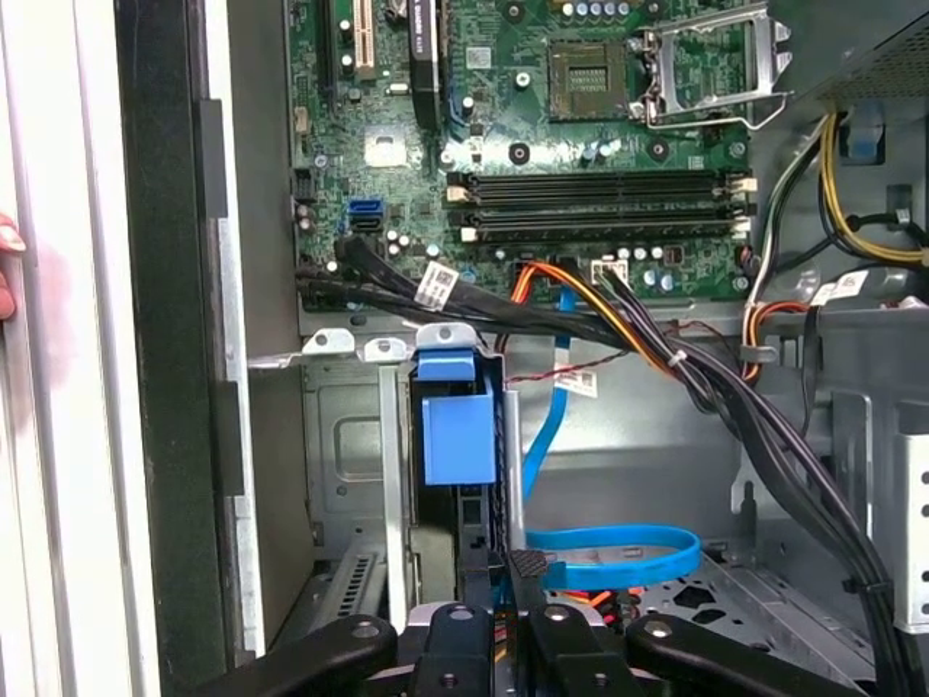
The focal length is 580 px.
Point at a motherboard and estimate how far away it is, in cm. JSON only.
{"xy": [472, 134], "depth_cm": 30.6}
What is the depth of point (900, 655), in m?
0.193
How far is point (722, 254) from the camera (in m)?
0.313
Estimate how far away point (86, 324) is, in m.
0.323
